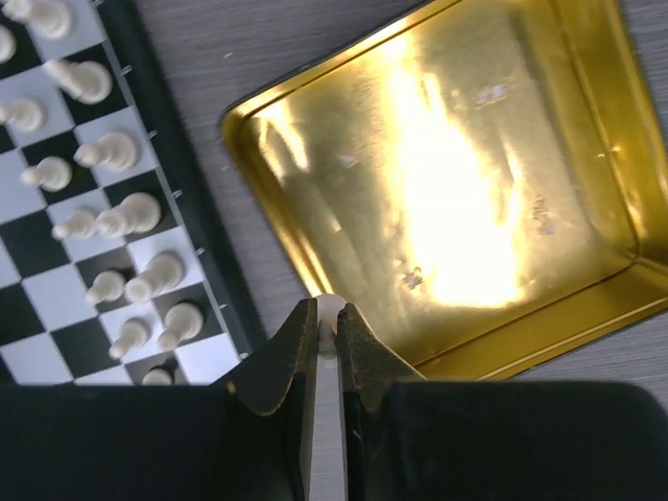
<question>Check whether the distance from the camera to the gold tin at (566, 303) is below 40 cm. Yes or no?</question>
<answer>Yes</answer>
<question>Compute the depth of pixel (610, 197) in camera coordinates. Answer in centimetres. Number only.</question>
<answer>24.4</answer>
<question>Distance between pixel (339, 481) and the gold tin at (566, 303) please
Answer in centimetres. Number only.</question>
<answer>17.8</answer>
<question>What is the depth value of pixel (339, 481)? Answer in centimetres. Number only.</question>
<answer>28.8</answer>
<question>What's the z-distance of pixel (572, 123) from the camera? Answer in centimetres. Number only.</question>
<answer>23.5</answer>
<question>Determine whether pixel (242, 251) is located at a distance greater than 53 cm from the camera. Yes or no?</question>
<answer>No</answer>
